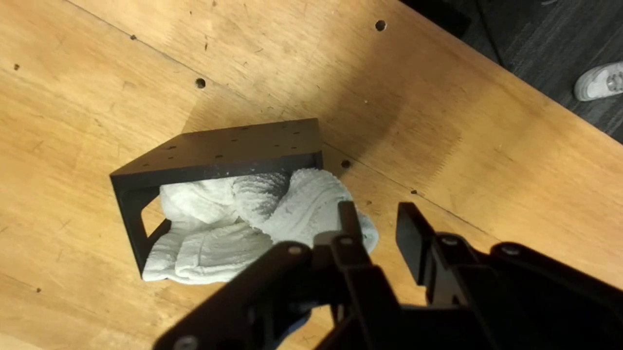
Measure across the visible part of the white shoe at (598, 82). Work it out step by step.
True span ≈ 10.0 cm
Edge pixels: (595, 67), (602, 97)
Span in pixels = sqrt((602 - 595)^2 + (97 - 67)^2) = 31 px
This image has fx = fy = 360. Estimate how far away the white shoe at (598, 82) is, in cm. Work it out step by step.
Depth = focal length * true span / span in pixels = 360 * 10.0 / 31 = 116.1 cm
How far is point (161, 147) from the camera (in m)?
0.287
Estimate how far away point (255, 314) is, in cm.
9.3
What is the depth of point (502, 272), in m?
0.116
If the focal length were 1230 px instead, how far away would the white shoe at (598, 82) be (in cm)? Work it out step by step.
Depth = focal length * true span / span in pixels = 1230 * 10.0 / 31 = 396.8 cm
